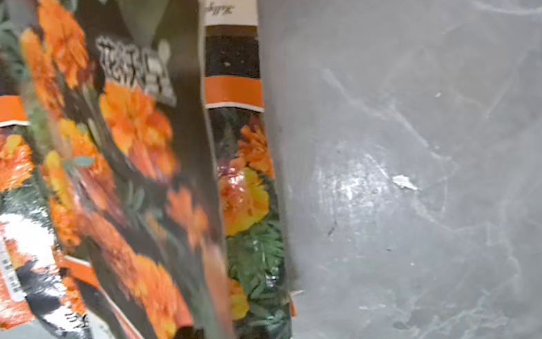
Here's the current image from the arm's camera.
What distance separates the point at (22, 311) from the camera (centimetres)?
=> approx. 21.3 centimetres
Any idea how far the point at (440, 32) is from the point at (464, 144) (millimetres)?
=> approx. 43 millimetres
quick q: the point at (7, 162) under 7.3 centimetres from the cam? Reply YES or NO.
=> NO
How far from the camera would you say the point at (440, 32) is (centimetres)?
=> approx. 16.7 centimetres
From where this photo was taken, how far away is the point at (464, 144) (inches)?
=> approx. 7.4 inches
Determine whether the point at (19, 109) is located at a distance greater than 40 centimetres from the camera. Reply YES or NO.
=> NO
